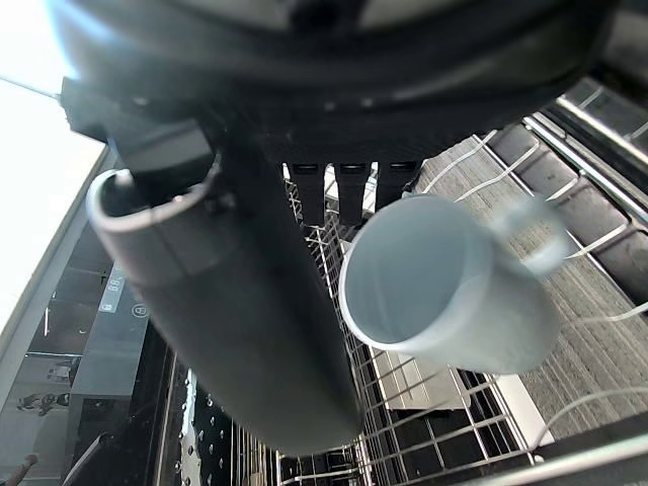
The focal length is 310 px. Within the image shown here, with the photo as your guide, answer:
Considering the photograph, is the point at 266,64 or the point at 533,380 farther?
the point at 533,380

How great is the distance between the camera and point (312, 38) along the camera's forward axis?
0.040 m

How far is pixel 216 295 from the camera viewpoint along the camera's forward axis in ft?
0.150

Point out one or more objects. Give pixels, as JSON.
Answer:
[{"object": "cup", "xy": [446, 303]}]

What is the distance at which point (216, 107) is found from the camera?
0.046 m

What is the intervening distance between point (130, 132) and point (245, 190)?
0.059 feet

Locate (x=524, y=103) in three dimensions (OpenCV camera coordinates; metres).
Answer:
(0.034, -0.026, 0.054)

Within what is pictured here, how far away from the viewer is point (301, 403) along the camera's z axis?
0.199ft

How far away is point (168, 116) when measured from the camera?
1.72 inches

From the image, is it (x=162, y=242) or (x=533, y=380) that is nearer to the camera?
(x=162, y=242)

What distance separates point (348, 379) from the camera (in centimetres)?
7.0

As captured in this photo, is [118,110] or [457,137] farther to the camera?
[457,137]

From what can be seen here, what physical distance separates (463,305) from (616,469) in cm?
10.6

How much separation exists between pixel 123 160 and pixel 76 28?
0.017 m

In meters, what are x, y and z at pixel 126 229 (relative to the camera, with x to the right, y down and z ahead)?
(-0.027, -0.003, 0.040)

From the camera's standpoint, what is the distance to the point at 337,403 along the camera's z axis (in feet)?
0.218

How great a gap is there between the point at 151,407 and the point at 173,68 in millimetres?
313

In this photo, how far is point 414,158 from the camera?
0.081 metres
